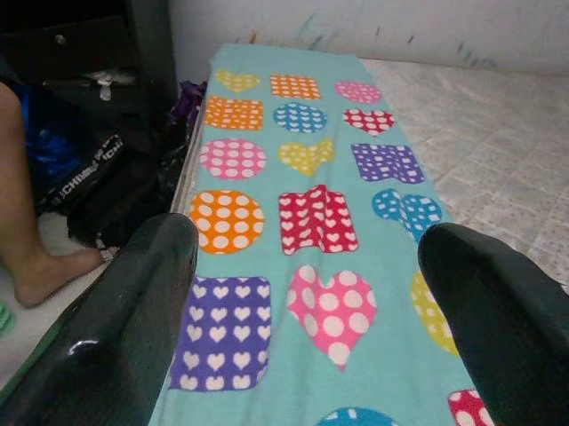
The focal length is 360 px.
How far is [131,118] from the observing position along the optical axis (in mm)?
999

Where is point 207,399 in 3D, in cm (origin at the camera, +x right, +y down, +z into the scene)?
(-8.2, 19.1, 36.9)

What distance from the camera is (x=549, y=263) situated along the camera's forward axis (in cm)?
58.2

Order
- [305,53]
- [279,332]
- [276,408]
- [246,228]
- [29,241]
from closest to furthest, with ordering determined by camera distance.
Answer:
[276,408]
[279,332]
[246,228]
[29,241]
[305,53]

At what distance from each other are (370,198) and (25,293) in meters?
0.80

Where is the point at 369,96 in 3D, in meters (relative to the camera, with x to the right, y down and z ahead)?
(0.221, -0.318, 0.983)

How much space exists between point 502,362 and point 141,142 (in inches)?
39.82

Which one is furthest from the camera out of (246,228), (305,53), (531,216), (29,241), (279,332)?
(305,53)

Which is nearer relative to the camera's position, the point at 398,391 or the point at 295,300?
the point at 398,391

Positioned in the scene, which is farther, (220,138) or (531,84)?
(531,84)

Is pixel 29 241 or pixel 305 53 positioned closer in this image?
pixel 29 241

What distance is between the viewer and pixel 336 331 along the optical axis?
17.55 inches

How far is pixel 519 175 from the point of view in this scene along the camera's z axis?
0.77 metres

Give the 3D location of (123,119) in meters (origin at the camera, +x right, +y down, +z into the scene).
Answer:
(-0.459, -0.262, 1.007)

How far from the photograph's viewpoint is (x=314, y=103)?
908mm

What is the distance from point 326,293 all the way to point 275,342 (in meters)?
0.10

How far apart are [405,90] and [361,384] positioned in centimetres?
89.9

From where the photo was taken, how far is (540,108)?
3.500 ft

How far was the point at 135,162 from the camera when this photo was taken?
976 millimetres

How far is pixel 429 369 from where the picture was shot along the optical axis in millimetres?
419

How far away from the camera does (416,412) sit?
383 mm

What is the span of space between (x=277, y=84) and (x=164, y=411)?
815mm

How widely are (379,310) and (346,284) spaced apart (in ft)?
0.18
